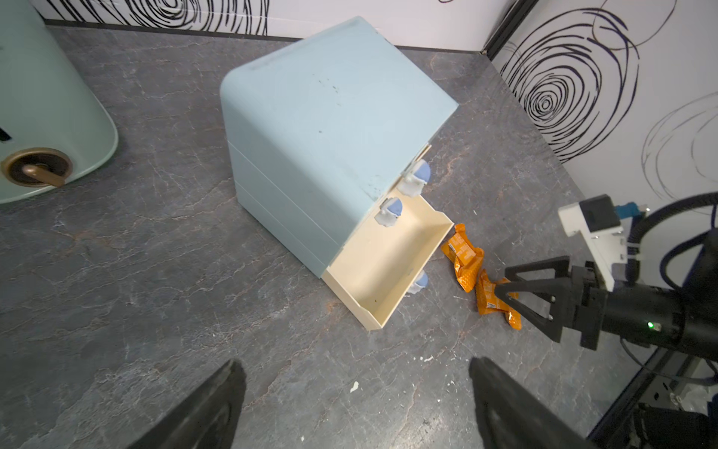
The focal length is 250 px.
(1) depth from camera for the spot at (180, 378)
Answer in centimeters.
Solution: ~22.7 centimetres
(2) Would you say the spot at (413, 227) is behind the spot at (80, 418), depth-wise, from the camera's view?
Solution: Yes
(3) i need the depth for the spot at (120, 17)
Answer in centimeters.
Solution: ~37.2 centimetres
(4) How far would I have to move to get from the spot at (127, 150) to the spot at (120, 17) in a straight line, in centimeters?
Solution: ~23.9 centimetres
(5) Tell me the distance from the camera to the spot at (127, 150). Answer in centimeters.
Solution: ~28.9 centimetres
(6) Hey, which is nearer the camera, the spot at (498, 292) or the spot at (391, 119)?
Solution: The spot at (391, 119)
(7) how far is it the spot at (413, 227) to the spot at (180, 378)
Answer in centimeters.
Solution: ~31.3 centimetres
